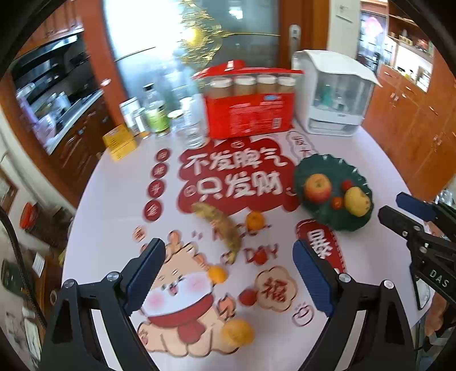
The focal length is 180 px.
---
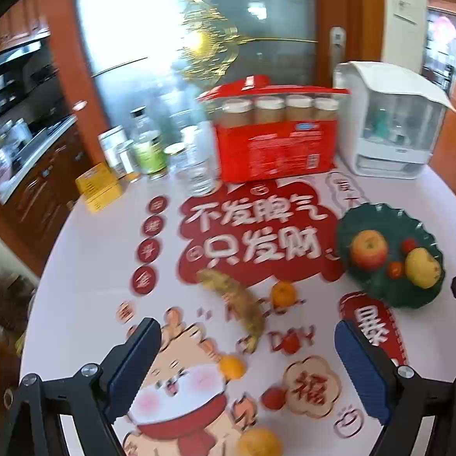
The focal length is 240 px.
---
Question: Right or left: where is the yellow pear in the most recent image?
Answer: Right

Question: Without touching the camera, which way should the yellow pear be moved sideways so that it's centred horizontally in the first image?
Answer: Left

